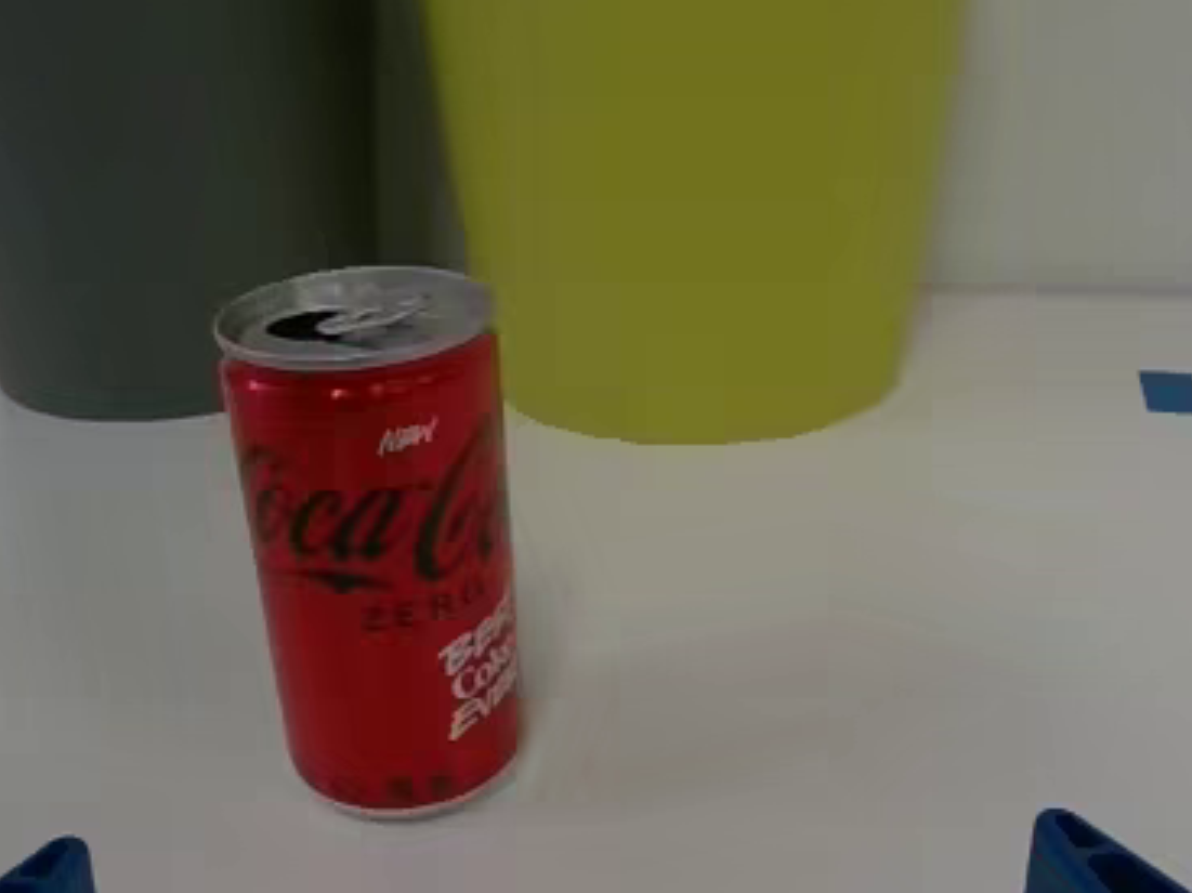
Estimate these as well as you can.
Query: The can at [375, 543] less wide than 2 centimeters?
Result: No
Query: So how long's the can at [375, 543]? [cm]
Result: 11.0 centimeters
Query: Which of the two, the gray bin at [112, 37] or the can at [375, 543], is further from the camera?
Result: The gray bin
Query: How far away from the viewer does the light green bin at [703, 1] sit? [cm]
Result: 34.9 centimeters
